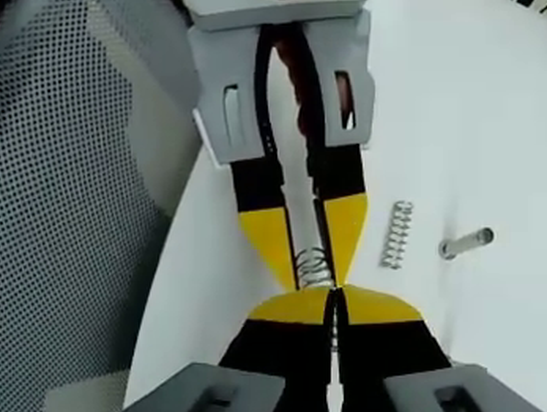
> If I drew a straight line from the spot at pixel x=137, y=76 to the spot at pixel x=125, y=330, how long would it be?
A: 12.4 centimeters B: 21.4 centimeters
B
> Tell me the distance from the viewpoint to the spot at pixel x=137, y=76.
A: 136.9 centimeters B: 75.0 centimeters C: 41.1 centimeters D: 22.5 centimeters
D
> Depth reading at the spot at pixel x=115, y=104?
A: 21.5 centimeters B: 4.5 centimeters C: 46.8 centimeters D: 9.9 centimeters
A
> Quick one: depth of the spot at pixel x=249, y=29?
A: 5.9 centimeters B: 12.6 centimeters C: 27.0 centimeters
B
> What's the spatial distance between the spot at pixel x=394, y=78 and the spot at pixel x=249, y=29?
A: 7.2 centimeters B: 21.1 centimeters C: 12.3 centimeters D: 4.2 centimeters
B
